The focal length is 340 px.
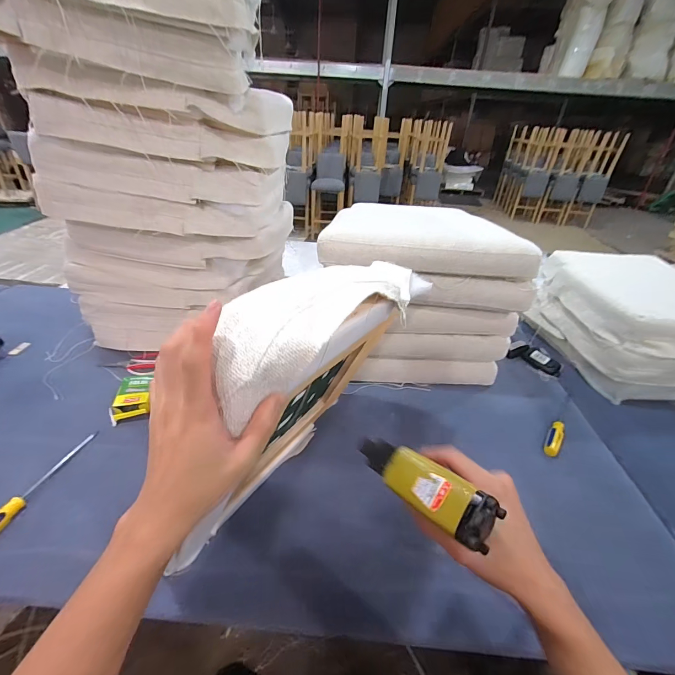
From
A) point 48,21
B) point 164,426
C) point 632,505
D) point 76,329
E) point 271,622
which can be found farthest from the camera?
point 76,329

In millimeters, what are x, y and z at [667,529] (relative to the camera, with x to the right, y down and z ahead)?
(636, 369, 659)

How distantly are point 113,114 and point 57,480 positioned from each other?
2.504 ft

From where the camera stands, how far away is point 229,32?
24.64 inches

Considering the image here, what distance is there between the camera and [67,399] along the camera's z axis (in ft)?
2.803

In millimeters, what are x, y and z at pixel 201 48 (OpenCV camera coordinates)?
(-255, -543, 642)

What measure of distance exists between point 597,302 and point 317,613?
3.398 ft

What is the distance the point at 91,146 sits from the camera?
0.743 m

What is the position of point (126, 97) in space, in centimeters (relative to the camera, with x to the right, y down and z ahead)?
(-43.0, -48.7, 69.5)

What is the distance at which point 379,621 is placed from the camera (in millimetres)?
519

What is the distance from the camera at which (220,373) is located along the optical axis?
26.8cm

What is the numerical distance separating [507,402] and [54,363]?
1.280m

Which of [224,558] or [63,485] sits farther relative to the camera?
[63,485]

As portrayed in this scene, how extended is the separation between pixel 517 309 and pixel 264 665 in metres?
1.249

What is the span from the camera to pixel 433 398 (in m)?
0.975

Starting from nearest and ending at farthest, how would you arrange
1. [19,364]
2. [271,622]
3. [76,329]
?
[271,622], [19,364], [76,329]

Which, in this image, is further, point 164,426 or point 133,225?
point 133,225

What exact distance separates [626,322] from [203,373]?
1061 mm

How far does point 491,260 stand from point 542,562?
2.048 ft

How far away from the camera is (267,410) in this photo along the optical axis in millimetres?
292

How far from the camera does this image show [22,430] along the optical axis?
0.780 metres

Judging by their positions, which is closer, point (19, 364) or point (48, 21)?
point (48, 21)

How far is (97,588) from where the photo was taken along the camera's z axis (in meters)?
0.239
